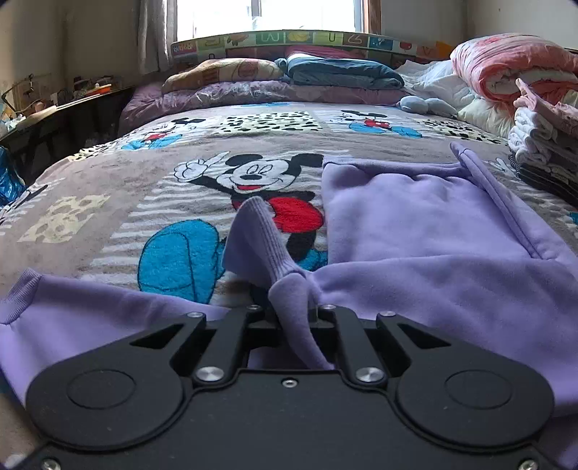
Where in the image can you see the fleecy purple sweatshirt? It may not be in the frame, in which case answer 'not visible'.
(426, 220)
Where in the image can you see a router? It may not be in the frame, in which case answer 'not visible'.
not visible
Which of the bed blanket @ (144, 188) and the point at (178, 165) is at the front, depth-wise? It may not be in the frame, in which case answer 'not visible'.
the bed blanket @ (144, 188)
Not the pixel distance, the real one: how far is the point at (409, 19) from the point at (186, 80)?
around 143.8 centimeters
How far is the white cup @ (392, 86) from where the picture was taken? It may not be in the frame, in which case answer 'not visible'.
not visible
